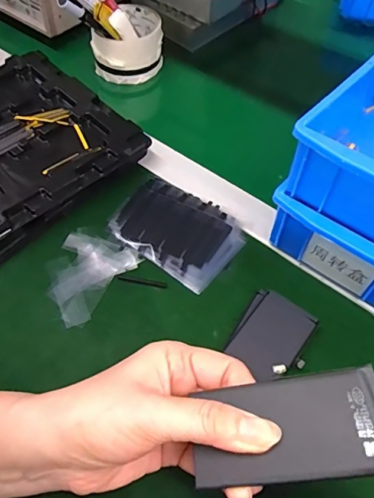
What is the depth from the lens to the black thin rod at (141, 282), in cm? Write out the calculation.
Edges: (116, 277), (167, 286)
Real size across the line of sight ≈ 4.4 cm
Size in pixels = √((167 - 116)² + (286 - 277)²) = 52 px
Focal length ≈ 440 px
Distance = focal length · real size / size in pixels = 440 · 4.4 / 52 = 37.2 cm
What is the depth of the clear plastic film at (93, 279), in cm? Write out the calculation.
Edges: (135, 249), (65, 327)
Real size across the line of sight ≈ 9.0 cm
Size in pixels = √((135 - 65)² + (327 - 249)²) = 105 px
Distance = focal length · real size / size in pixels = 440 · 9.0 / 105 = 37.7 cm
